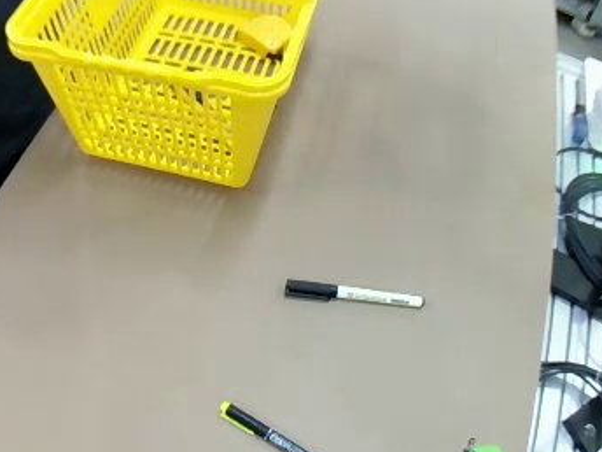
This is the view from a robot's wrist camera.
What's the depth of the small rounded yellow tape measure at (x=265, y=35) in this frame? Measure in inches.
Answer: 30.5 in
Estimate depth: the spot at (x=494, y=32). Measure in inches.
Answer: 34.7 in
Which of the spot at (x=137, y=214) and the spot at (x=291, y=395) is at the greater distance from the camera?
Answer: The spot at (x=137, y=214)
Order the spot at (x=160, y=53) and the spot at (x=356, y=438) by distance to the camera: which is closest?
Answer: The spot at (x=356, y=438)
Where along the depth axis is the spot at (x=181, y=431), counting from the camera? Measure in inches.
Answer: 20.6 in
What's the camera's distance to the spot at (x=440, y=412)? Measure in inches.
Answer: 22.0 in
